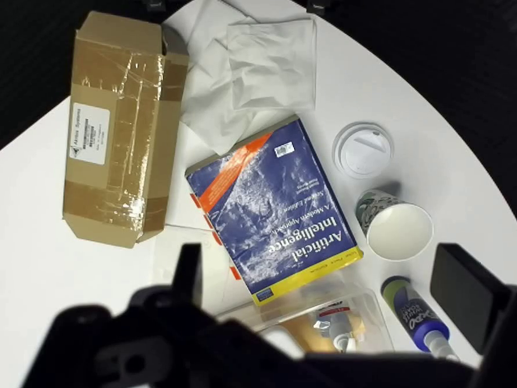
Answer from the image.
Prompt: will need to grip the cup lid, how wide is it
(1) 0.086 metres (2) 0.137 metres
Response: 1

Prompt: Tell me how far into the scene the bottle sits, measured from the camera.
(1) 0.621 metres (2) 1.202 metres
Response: 1

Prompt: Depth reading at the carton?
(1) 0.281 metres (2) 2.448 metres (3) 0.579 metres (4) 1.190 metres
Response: 3

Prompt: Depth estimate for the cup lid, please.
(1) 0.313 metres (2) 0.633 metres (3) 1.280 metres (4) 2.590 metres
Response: 2

